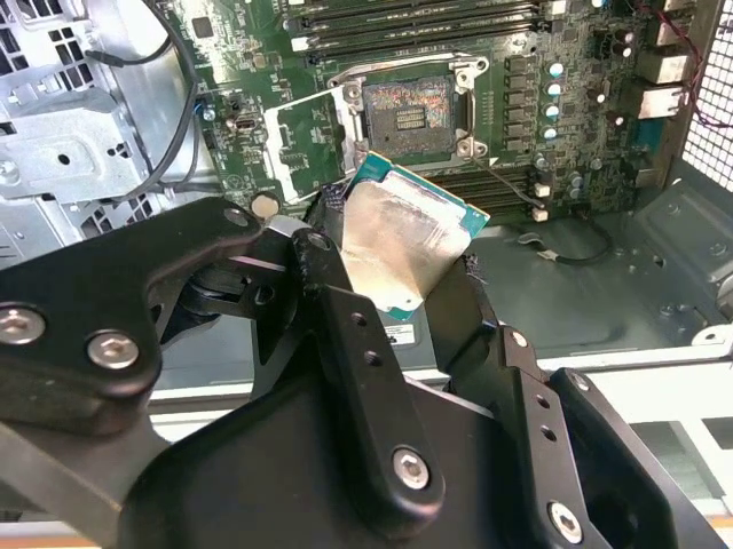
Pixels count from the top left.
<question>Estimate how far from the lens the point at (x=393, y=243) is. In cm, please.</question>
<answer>14.0 centimeters.</answer>
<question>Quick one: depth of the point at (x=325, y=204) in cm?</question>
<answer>13.4 centimeters.</answer>
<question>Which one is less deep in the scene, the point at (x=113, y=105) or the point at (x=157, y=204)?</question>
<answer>The point at (x=113, y=105).</answer>
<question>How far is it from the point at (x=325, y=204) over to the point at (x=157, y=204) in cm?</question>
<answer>27.7 centimeters.</answer>
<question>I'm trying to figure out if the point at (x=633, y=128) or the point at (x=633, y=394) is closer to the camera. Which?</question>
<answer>The point at (x=633, y=394).</answer>
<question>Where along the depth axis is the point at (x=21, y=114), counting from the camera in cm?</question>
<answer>23.1 centimeters.</answer>
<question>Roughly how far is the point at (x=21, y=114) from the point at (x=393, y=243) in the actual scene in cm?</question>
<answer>21.9 centimeters.</answer>
